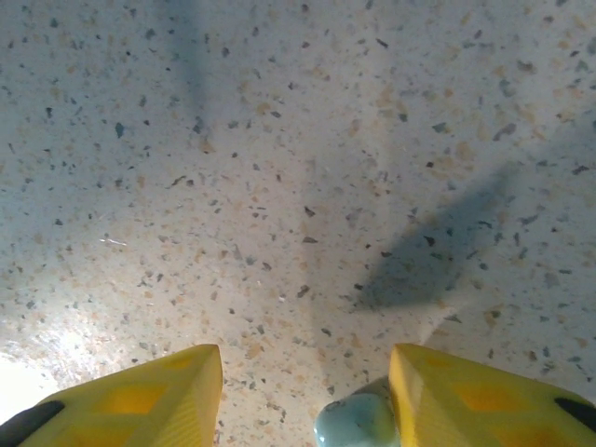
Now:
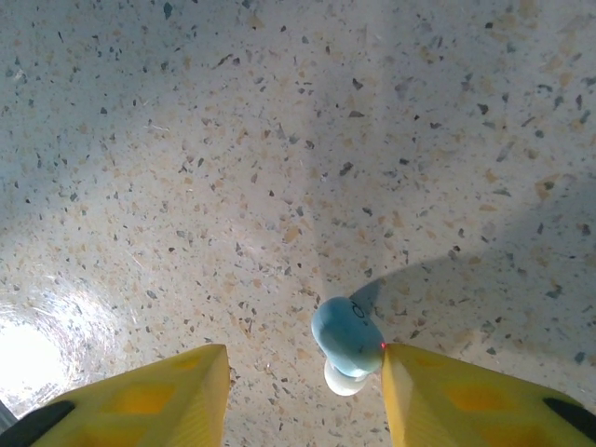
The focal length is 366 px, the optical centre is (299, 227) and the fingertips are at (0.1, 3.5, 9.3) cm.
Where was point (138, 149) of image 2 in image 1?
[96, 261]
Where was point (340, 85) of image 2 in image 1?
[293, 211]
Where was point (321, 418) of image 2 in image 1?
out of view
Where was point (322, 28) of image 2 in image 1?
[272, 157]
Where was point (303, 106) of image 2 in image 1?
[258, 229]
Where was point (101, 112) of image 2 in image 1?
[56, 223]
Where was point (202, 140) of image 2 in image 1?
[160, 256]
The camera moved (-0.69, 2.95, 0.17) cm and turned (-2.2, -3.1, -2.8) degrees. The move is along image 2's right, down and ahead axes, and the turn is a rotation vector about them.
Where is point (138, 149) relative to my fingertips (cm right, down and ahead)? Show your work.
Match in image 1: (96, 261)
Lens distortion: small
Without the rotation = (96, 261) rotated by (2.2, 3.1, 2.8) degrees = (121, 237)
Parallax in y = 237 - 149 = 88 px
Pixels from centre = 237 - 227 = 10 px
Depth = (focal length × move down - pixels from centre × move ahead) / parallax = (366 × 2.95 - 10 × 0.17) / 88 = (1079.7 - 1.7) / 88 = 1078 / 88 = 12.2 cm
Right of the camera = (x - centre x) × depth / focal length = (138 - 299) × 12.2 / 366 = -5.4 cm
Down from the camera = (y - centre y) × depth / focal length = (149 - 227) × 12.2 / 366 = -2.6 cm
Offset = (right, down, depth) - fingertips = (-5.4, -2.6, 12.2) - (0.1, 3.5, 9.3) = (-5.5, -6.1, 2.9) cm
If I closed now, would that point be between the fingertips? no
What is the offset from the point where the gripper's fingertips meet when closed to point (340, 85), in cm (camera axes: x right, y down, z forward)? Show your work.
Match in image 1: (293, 211)
Lens distortion: small
Without the rotation = (293, 211) rotated by (2.2, 3.1, 2.8) degrees = (314, 197)
Parallax in y = 197 - 85 = 112 px
Pixels from centre = 197 - 227 = -30 px
Depth = (focal length × move down - pixels from centre × move ahead) / parallax = (366 × 2.95 - (-30) × 0.17) / 112 = (1079.7 - (-5.1)) / 112 = 1084.8 / 112 = 9.7 cm
Right of the camera = (x - centre x) × depth / focal length = (340 - 299) × 9.7 / 366 = 1.1 cm
Down from the camera = (y - centre y) × depth / focal length = (85 - 227) × 9.7 / 366 = -3.8 cm
Offset = (right, down, depth) - fingertips = (1.1, -3.8, 9.7) - (0.1, 3.5, 9.3) = (1.0, -7.3, 0.4) cm
If I closed now, would that point be between the fingertips? no
